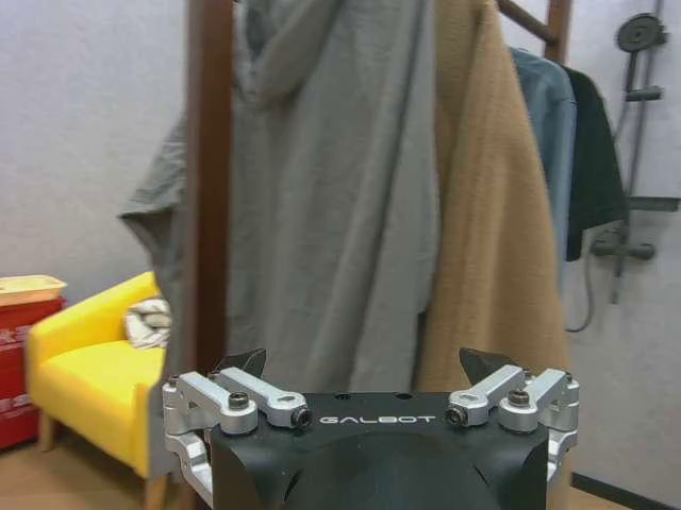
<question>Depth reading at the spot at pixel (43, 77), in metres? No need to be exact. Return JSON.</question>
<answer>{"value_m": 1.7}</answer>
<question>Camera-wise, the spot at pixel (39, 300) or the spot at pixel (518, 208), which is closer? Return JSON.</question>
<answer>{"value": "spot at pixel (518, 208)"}</answer>
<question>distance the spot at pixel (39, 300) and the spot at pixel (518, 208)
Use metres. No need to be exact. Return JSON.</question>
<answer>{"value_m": 1.6}</answer>
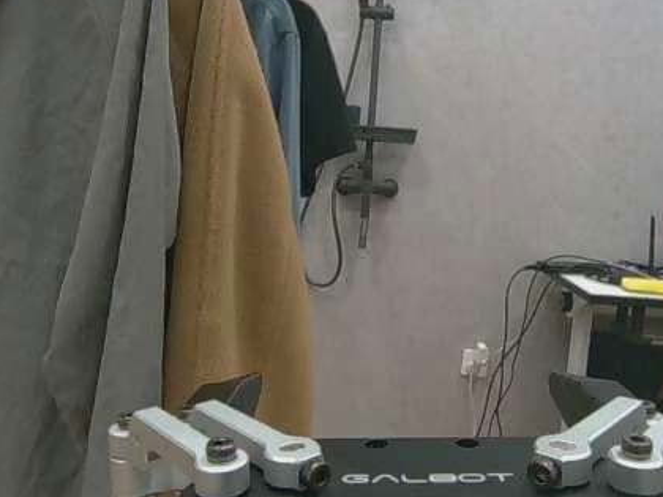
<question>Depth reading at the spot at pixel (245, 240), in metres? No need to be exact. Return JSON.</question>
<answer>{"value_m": 0.6}</answer>
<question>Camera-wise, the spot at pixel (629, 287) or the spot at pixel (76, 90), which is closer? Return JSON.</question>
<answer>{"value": "spot at pixel (76, 90)"}</answer>
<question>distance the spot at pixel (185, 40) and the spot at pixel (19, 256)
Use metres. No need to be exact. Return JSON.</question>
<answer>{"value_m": 0.2}</answer>
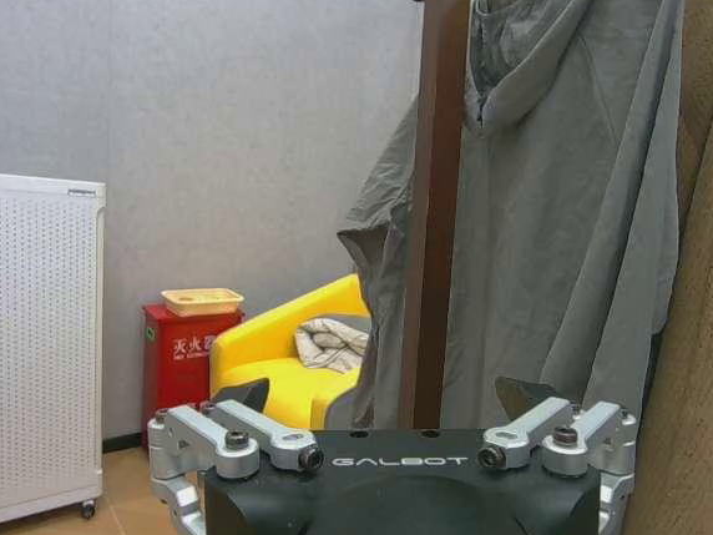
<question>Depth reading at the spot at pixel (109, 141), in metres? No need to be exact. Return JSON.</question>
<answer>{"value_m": 1.7}</answer>
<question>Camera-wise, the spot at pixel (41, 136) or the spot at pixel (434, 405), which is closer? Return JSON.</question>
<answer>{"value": "spot at pixel (434, 405)"}</answer>
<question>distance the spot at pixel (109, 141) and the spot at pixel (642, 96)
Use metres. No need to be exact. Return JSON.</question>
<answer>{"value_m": 1.7}</answer>
